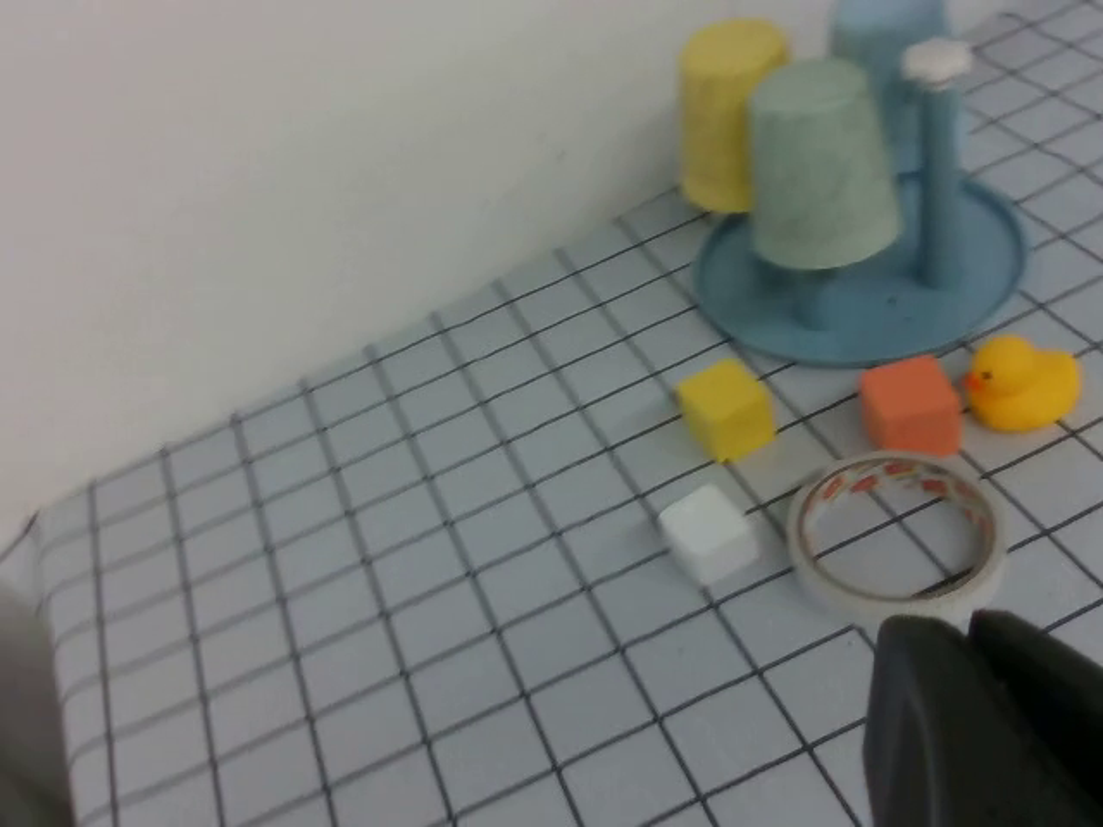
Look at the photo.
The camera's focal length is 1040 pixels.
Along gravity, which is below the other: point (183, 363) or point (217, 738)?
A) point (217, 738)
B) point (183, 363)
A) point (217, 738)
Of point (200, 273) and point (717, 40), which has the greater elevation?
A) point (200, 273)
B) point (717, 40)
B) point (717, 40)
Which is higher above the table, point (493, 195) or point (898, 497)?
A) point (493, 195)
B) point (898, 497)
A) point (493, 195)
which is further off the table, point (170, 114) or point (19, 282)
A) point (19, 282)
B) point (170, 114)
B) point (170, 114)
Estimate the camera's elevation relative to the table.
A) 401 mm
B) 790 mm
A) 401 mm
